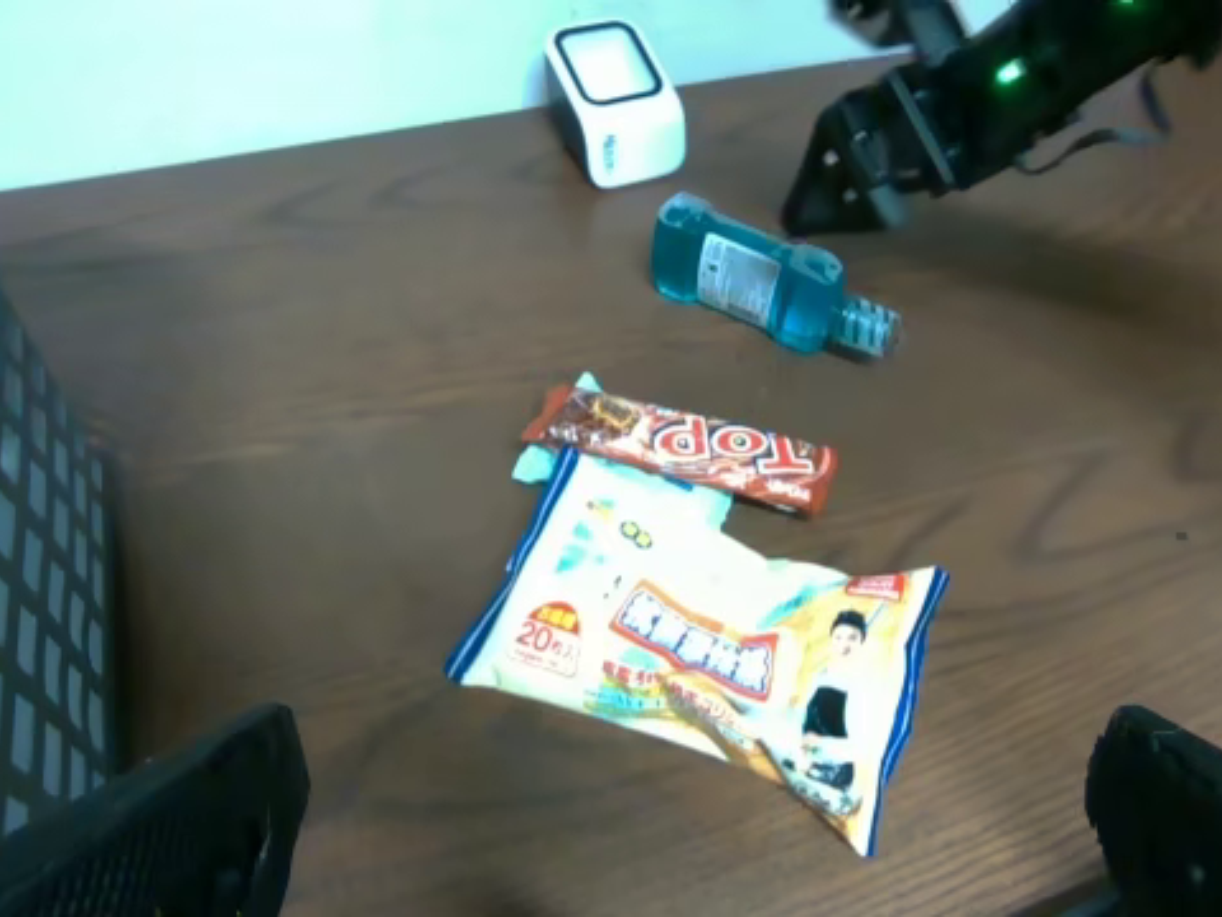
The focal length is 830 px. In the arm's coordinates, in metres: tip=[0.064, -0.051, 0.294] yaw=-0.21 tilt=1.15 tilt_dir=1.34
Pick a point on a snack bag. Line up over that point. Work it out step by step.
Snack bag: pixel (744, 653)
Spot straight below the gripper: below the picture
Gap right in the picture ≈ 0.042 m
Gap up in the picture ≈ 0.150 m
Picture right, in the arm's axes = (cos(yaw), sin(yaw)) = (cos(-0.21), sin(-0.21)) = (0.978, -0.208)
Picture up, in the arm's axes = (-sin(yaw), cos(yaw)) = (0.208, 0.978)
Move = gap right × picture right + gap up × picture up = 0.042 × (0.978, -0.208) + 0.150 × (0.208, 0.978) = (0.072, 0.138) m
Target = tip + move = (0.064, -0.051) + (0.072, 0.138) = (0.136, 0.087) m
Length of the move = √(0.072² + 0.138²) = 0.156 m
Lined up already (within 0.02 m)? 0.156 ≥ 0.02, so no
